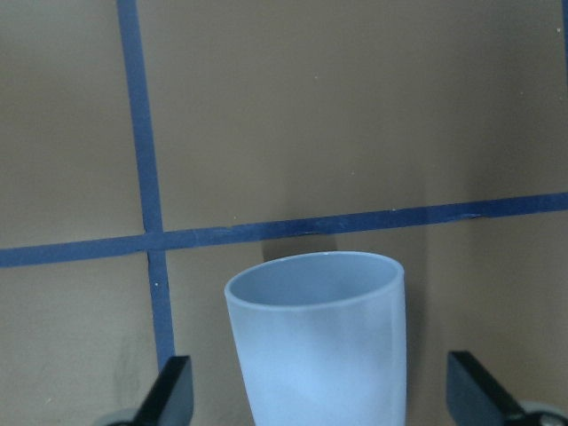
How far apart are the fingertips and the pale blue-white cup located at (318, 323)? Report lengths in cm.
2.2

